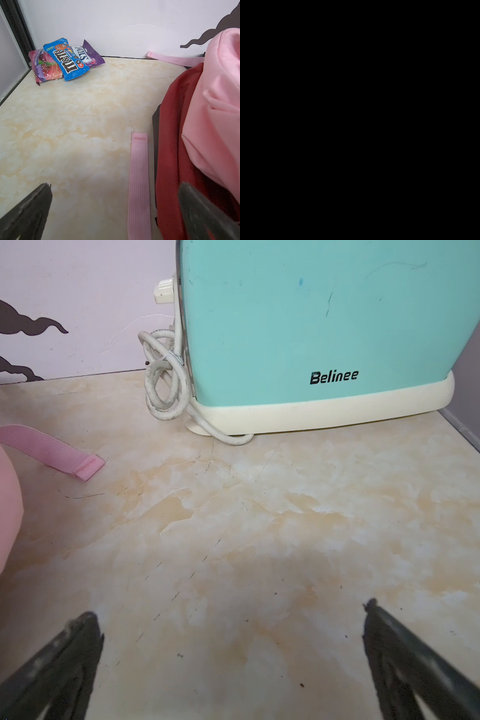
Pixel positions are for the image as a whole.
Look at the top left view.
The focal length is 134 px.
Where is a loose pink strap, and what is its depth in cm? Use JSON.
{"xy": [138, 183], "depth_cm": 17.2}
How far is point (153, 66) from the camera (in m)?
0.372
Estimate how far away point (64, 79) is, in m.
0.323
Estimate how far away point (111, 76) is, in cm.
33.7
